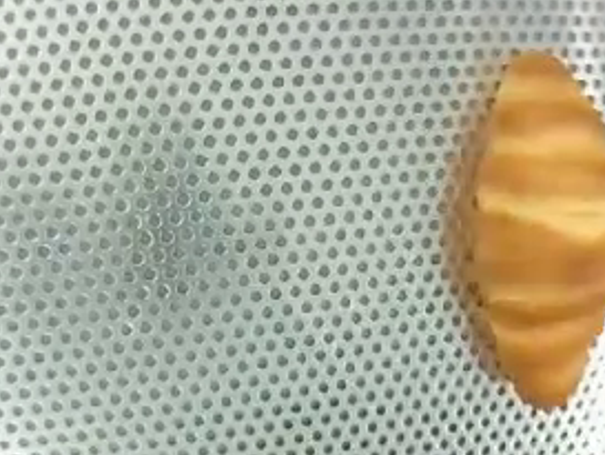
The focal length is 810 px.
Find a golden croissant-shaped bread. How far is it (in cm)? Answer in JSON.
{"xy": [552, 223], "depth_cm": 29.3}
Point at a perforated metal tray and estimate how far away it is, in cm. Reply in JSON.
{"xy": [165, 218], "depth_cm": 30.8}
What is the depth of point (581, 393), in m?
0.36
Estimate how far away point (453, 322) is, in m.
0.34
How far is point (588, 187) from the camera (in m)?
0.29
